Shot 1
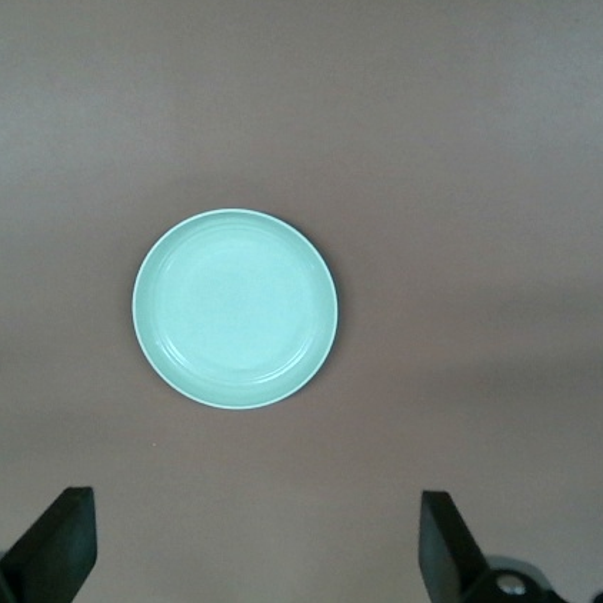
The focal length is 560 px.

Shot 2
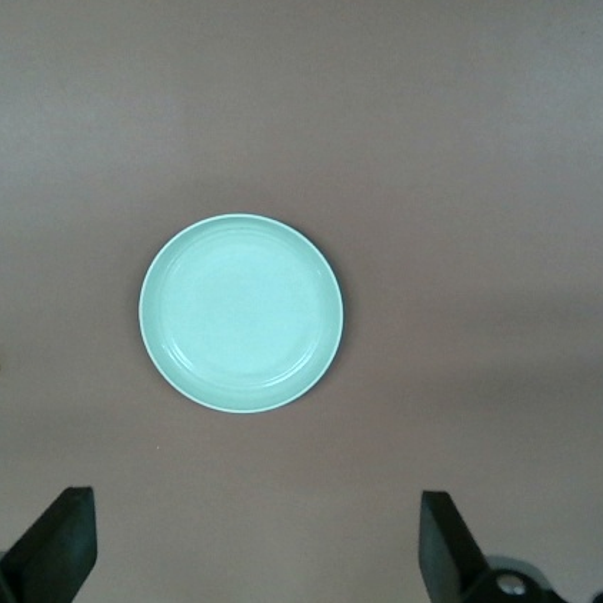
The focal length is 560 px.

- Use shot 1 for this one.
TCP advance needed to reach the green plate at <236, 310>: 39.4 centimetres.
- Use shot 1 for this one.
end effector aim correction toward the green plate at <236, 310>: Left 4.8 centimetres / up 0.6 centimetres.
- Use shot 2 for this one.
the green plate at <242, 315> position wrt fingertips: Left 4.3 centimetres / up 0.1 centimetres / forward 39.7 centimetres.
